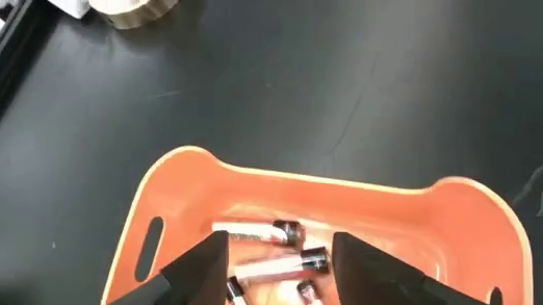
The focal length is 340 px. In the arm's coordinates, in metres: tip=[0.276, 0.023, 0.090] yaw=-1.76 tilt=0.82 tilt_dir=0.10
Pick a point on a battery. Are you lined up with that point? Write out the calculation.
Battery: at (304, 264)
Where the gripper would land, going straight down: (317, 288)
Gap right in the image ≈ -0.005 m
Gap up in the image ≈ 0.012 m
Image right, in the arm's axes = (cos(yaw), sin(yaw)) = (cos(-1.76), sin(-1.76)) = (-0.188, -0.982)
Image up, in the arm's axes = (-sin(yaw), cos(yaw)) = (0.982, -0.188)
Move = gap right × image right + gap up × image up = -0.005 × (-0.188, -0.982) + 0.012 × (0.982, -0.188) = (0.013, 0.003) m
New position = tip + move = (0.276, 0.023) + (0.013, 0.003) = (0.289, 0.026) m
Length of the move = √(0.013² + 0.003²) = 0.013 m
Lined up (within 0.02 m)? 0.013 < 0.02, so yes
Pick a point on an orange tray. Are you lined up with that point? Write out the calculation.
Orange tray: at (447, 227)
Where the gripper would land, going straight down: (317, 288)
Gap right in the image ≈ 0.064 m
Gap up in the image ≈ 0.019 m
Image right, in the arm's axes = (cos(yaw), sin(yaw)) = (cos(-1.76), sin(-1.76)) = (-0.188, -0.982)
Image up, in the arm's axes = (-sin(yaw), cos(yaw)) = (0.982, -0.188)
Move = gap right × image right + gap up × image up = 0.064 × (-0.188, -0.982) + 0.019 × (0.982, -0.188) = (0.007, -0.066) m
New position = tip + move = (0.276, 0.023) + (0.007, -0.066) = (0.283, -0.043) m
Length of the move = √(0.007² + (-0.066)²) = 0.066 m
Lined up (within 0.02 m)? 0.066 ≥ 0.02, so no
